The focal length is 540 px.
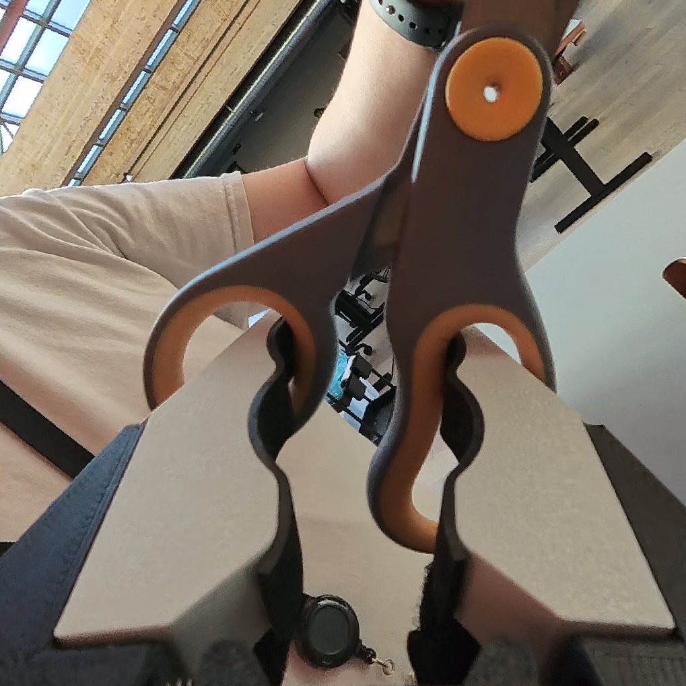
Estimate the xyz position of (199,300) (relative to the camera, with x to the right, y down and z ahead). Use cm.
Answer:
(-3.1, -0.9, 12.1)

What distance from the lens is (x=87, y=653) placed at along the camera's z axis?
2.44 inches

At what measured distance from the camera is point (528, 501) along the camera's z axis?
0.251 ft

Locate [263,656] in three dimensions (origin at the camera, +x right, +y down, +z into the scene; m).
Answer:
(-0.027, 0.110, 0.188)

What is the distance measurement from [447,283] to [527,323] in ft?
0.064

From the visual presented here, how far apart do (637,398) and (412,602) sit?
17.9 centimetres

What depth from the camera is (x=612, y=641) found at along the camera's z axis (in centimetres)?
5.9

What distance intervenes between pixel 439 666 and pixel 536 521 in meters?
0.222

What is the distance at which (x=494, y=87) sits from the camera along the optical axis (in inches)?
4.10

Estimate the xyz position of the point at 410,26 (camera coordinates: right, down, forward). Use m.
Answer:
(0.034, -0.153, 0.265)

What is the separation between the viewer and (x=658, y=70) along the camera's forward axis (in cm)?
331.9

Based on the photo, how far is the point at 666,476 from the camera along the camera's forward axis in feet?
0.876

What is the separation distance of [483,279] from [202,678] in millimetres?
86

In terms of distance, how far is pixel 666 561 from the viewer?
67mm

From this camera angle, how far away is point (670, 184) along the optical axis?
441 mm

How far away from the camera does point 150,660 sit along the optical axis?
0.061 m
